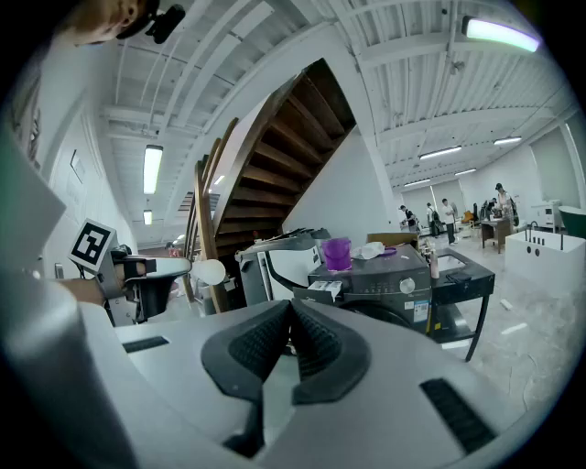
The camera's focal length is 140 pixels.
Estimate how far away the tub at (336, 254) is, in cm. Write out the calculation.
Actual size ~ 14.6 cm
Edge pixels: (323, 254), (350, 254)
Size in the image = 350 - 323 = 27 px
Depth = focal length * actual size / size in the image = 140 * 14.6 / 27 = 75.7 cm
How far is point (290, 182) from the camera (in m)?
2.00
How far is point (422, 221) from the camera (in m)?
3.85
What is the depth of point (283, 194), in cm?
216.1
